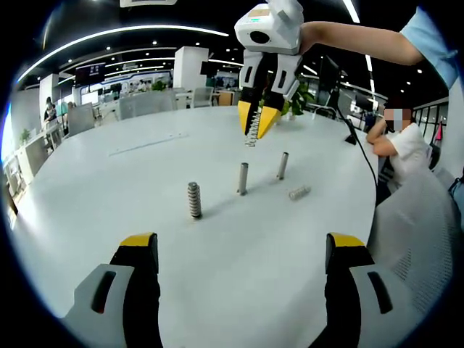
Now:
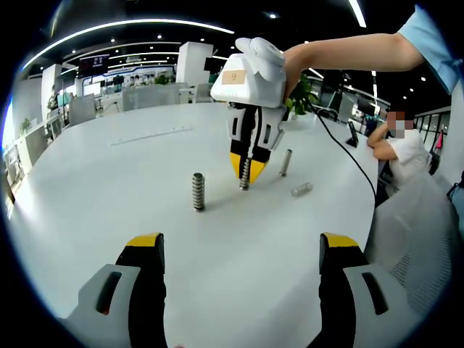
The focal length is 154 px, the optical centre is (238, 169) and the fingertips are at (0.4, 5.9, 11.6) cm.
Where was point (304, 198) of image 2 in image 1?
[302, 201]
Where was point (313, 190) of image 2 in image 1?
[312, 192]
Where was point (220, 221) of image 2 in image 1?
[218, 228]
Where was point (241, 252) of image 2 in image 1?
[238, 258]
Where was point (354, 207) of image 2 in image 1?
[354, 207]
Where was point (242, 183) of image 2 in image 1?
[239, 189]
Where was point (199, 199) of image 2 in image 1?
[195, 207]
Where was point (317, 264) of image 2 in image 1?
[322, 264]
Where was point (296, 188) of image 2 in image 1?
[293, 191]
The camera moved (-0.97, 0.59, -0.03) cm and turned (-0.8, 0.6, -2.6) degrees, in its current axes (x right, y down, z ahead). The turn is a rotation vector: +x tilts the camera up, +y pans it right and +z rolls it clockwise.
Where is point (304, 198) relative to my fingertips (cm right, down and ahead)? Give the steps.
Match in image 1: (302, 201)
Lens distortion: small
Without the rotation = (302, 201) rotated by (0.8, -0.6, 2.6) degrees = (298, 201)
Shift in x = 298 - 304 = -6 px, too small to triangulate
Depth: about 25.8 cm
Right of the camera: about 11.9 cm
Down from the camera: about 5.3 cm
Offset = (right, down, depth) - fingertips = (11.9, 5.3, 25.8) - (0.4, 5.9, 11.6) = (11.5, -0.6, 14.2) cm
Is that point where the fingertips would close? no
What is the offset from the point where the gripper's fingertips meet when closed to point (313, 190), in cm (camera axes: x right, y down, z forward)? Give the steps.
Match in image 1: (312, 192)
Lens distortion: small
Without the rotation = (312, 192) rotated by (0.8, -0.6, 2.6) degrees = (309, 193)
Shift in x = 309 - 313 = -4 px, too small to triangulate
Depth: about 28.4 cm
Right of the camera: about 15.2 cm
Down from the camera: about 4.3 cm
Offset = (right, down, depth) - fingertips = (15.2, 4.3, 28.4) - (0.4, 5.9, 11.6) = (14.8, -1.6, 16.8) cm
Is that point where the fingertips would close? no
